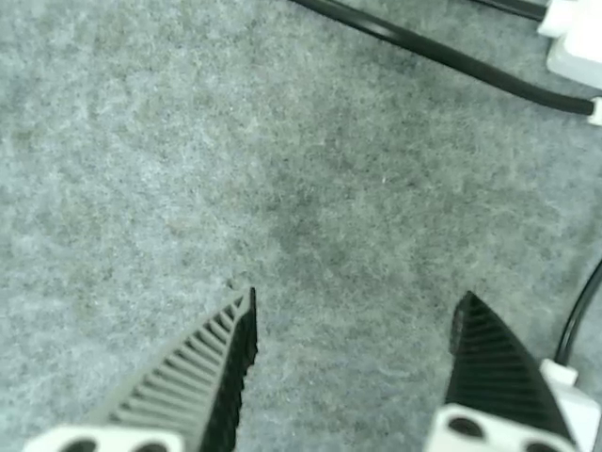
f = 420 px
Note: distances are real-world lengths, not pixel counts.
### The spot at (x=583, y=289) from the spot at (x=472, y=237), distance? Reply in plain English.
The 3D distance between the spot at (x=583, y=289) and the spot at (x=472, y=237) comes to 0.045 meters.

### what depth is the spot at (x=228, y=104) at
Reply in plain English.
In this image, the depth of the spot at (x=228, y=104) is roughly 0.145 meters.

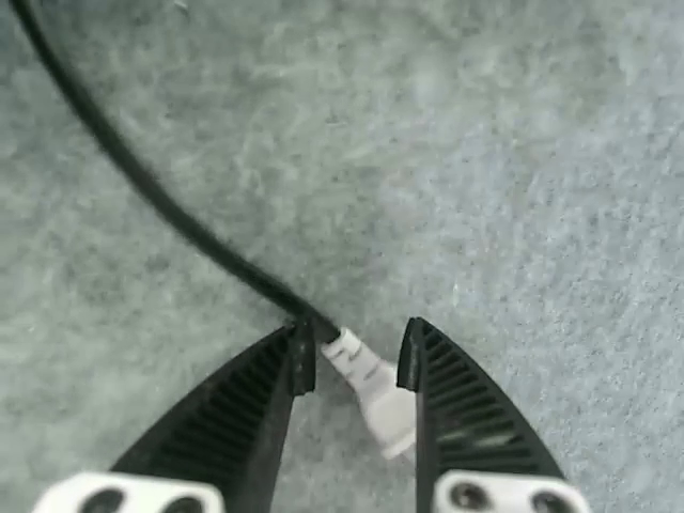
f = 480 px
### The spot at (x=253, y=206) from the spot at (x=350, y=313), distance? Reply in plain English.
The 3D distance between the spot at (x=253, y=206) and the spot at (x=350, y=313) comes to 0.043 meters.

### what depth is the plug at (x=369, y=390) at
Reply in plain English.
In this image, the depth of the plug at (x=369, y=390) is roughly 0.141 meters.

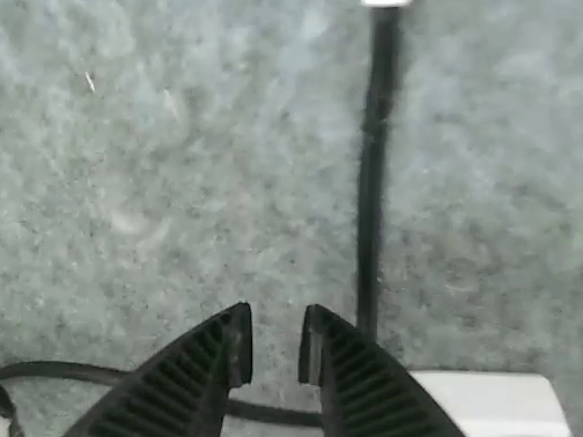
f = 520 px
### The white block at (x=481, y=413) from the spot at (x=522, y=290), distance? Reply in plain English.
The 3D distance between the white block at (x=481, y=413) and the spot at (x=522, y=290) comes to 0.034 meters.

### what depth is the white block at (x=481, y=413) at
Reply in plain English.
In this image, the depth of the white block at (x=481, y=413) is roughly 0.136 meters.

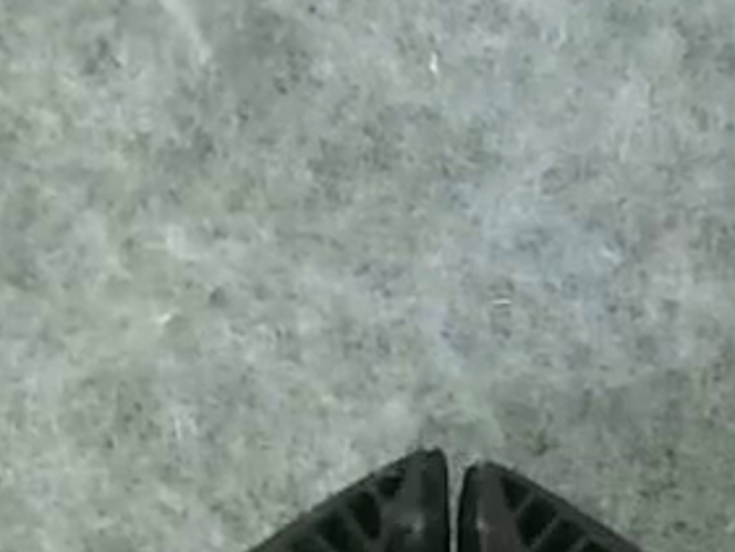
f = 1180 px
### The spot at (x=702, y=22) from the spot at (x=367, y=417), distance? Reply in plain English.
The 3D distance between the spot at (x=702, y=22) and the spot at (x=367, y=417) comes to 0.072 meters.

### what depth is the spot at (x=367, y=417) at
Reply in plain English.
In this image, the depth of the spot at (x=367, y=417) is roughly 0.152 meters.

